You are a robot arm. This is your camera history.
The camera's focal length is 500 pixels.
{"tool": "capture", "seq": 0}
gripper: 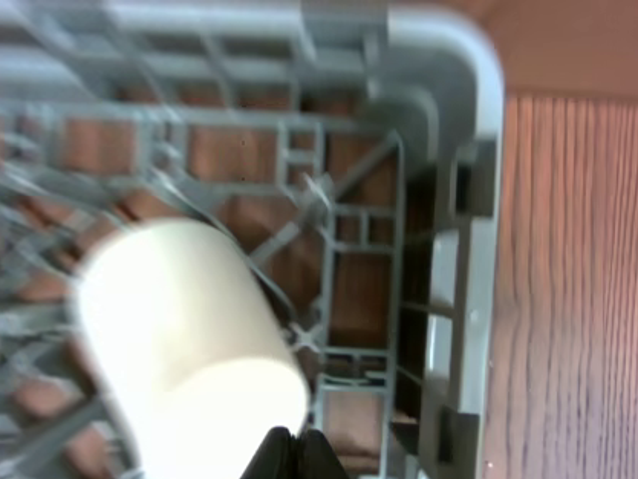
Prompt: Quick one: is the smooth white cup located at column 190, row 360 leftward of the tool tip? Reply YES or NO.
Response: YES

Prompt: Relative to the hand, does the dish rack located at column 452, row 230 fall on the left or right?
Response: right

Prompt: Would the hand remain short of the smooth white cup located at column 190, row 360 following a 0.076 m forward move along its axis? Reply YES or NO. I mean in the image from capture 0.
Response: NO

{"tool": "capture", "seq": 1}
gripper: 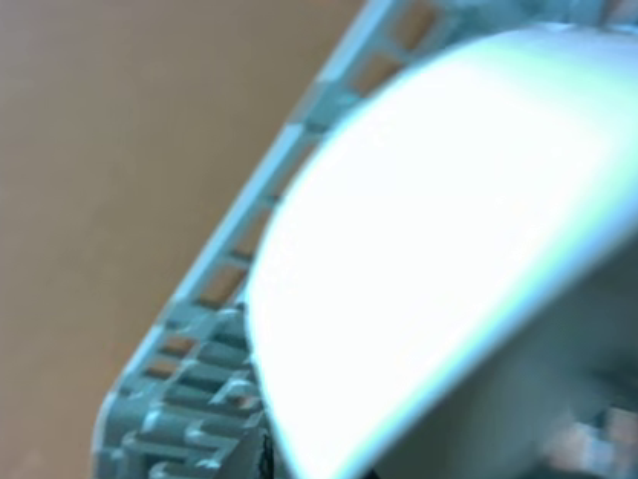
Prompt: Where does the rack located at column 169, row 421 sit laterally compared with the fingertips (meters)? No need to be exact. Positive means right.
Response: -0.12

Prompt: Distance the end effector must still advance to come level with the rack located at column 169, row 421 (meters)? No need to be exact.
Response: 0.29

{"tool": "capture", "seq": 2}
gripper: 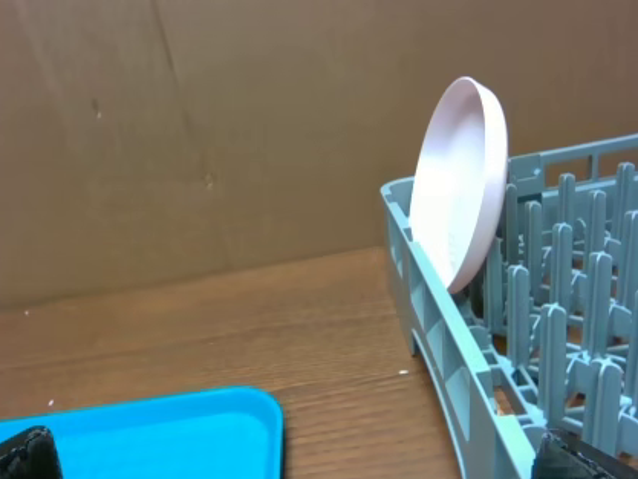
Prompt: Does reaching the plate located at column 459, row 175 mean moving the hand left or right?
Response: right

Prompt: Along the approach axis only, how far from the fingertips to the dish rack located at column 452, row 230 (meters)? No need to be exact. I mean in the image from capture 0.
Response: 0.11

